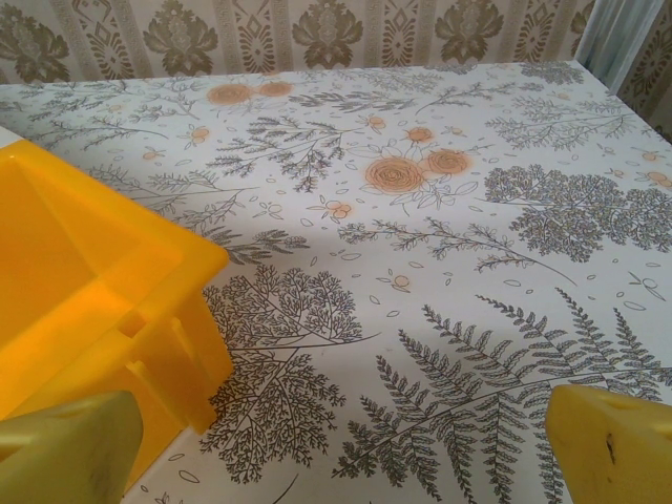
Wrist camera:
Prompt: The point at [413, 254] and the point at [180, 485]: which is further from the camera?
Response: the point at [413, 254]

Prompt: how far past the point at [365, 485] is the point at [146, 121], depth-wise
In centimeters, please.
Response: 18.1cm

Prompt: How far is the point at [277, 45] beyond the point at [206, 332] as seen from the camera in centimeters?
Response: 26.0cm

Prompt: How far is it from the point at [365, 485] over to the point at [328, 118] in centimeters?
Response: 26.9cm

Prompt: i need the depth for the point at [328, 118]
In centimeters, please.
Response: 33.5cm

